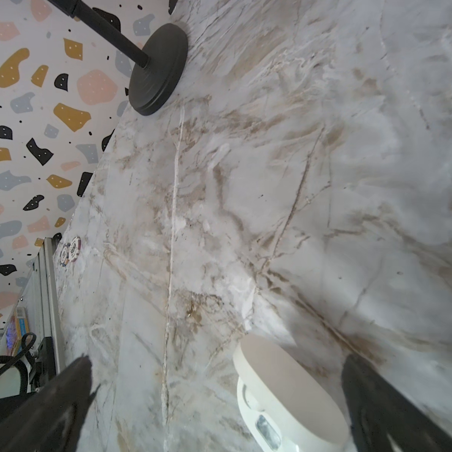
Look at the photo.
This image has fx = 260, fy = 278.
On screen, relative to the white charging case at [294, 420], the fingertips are higher.
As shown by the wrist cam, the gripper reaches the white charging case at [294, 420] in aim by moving down.
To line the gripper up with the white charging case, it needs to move 3.1 cm to the right.
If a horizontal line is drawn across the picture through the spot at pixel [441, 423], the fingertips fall above it.
